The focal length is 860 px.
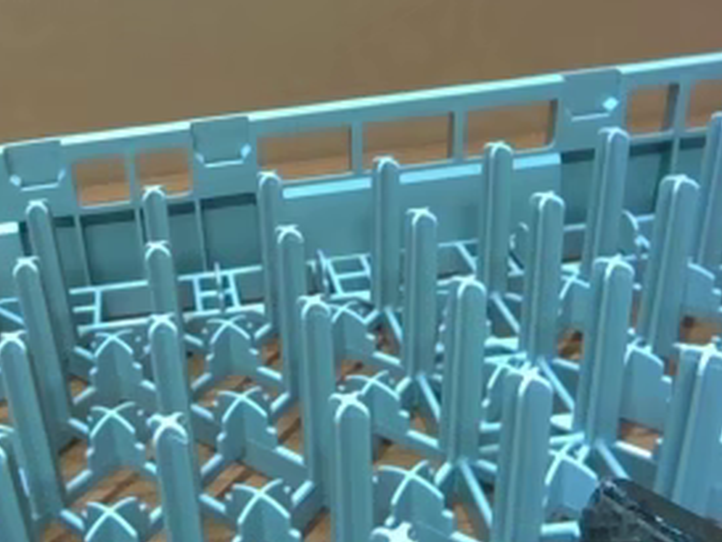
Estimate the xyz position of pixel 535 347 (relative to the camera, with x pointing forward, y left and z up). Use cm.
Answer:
(39.5, -7.1, -3.2)

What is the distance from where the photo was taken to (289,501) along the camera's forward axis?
328 mm

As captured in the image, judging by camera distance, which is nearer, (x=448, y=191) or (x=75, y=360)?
(x=75, y=360)

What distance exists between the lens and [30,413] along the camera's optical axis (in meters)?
0.295

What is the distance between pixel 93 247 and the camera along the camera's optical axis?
43.6 cm

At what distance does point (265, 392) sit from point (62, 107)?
29.2 cm

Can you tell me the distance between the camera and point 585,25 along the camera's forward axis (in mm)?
623

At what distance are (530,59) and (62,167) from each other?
0.353 meters

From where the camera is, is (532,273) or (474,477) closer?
(474,477)

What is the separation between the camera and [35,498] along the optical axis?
308 mm

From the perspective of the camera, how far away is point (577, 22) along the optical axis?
621mm

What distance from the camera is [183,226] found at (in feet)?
1.446

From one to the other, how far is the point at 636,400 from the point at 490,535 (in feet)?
0.320

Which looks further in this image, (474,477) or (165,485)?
(474,477)

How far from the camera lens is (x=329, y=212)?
450 millimetres

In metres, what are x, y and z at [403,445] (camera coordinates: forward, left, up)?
(0.367, -0.015, -0.071)

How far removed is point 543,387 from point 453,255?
7.76 inches

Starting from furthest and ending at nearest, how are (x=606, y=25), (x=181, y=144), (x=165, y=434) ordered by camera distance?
(x=606, y=25), (x=181, y=144), (x=165, y=434)

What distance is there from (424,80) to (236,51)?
13.4 cm

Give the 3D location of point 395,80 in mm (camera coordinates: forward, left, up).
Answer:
(611, -22, 133)

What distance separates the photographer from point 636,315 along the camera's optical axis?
1.462ft

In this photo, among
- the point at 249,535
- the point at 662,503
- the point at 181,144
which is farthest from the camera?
the point at 181,144

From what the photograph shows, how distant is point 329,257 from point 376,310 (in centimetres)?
4.4
